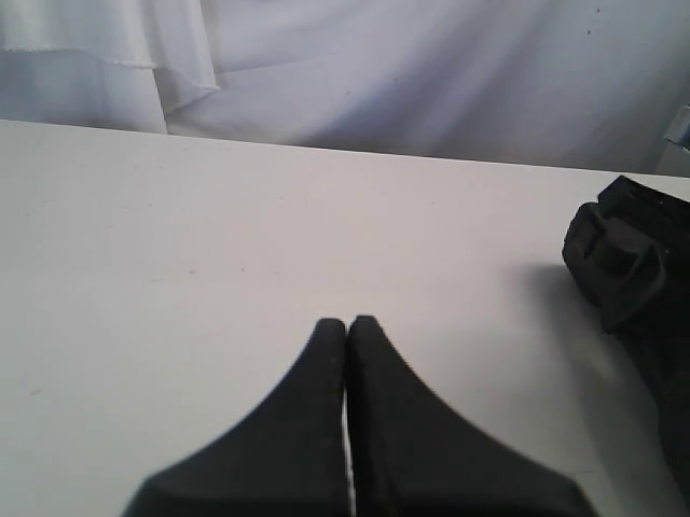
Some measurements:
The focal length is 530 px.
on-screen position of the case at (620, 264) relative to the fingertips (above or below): Above.
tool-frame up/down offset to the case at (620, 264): 86 millimetres down.
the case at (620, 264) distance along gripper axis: 258 millimetres.
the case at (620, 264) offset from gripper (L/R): 201 millimetres to the right.
